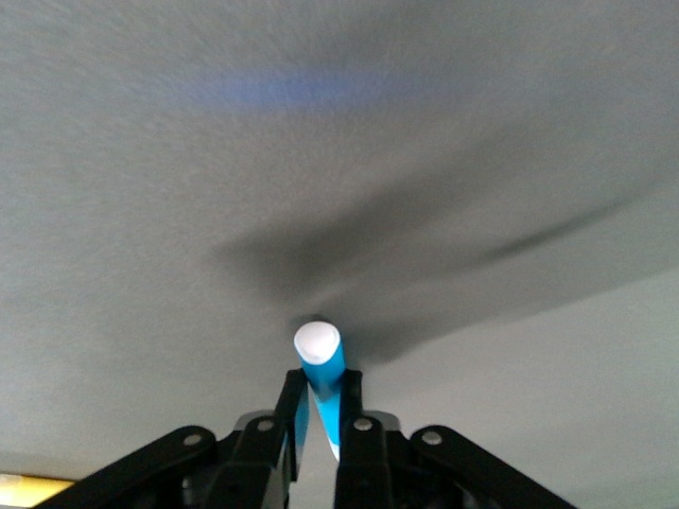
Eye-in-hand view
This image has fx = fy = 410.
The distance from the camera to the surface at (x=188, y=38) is 77 millimetres.
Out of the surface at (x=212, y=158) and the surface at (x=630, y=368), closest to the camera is the surface at (x=212, y=158).
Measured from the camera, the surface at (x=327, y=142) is 95 millimetres away.
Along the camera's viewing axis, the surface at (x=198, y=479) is 106 millimetres out.
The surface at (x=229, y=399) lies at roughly 189 millimetres from the camera.
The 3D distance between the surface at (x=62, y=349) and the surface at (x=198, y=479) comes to 82 millimetres.
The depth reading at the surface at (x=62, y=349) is 149 millimetres.
